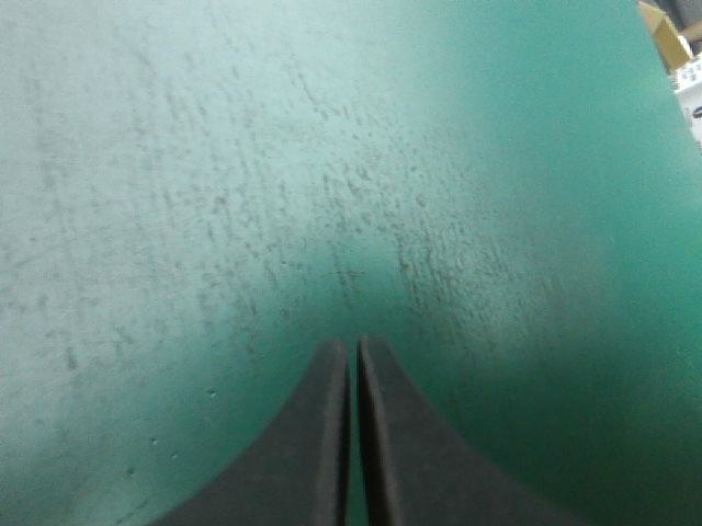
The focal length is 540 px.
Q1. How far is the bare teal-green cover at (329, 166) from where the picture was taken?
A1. 336 millimeters.

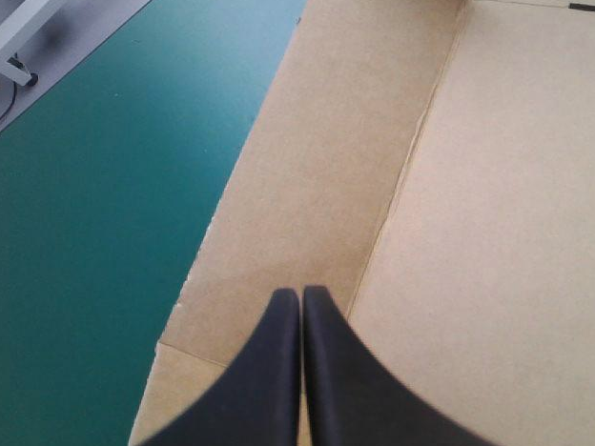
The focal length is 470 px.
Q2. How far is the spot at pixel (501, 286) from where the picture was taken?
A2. 263 millimeters.

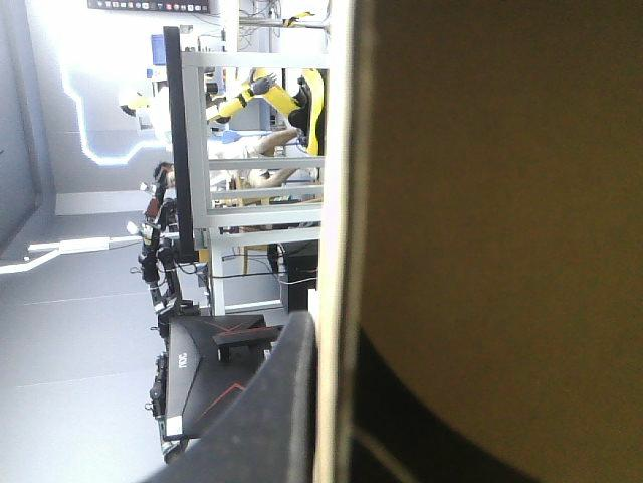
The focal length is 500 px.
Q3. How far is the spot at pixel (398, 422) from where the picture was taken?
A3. 72 millimeters.

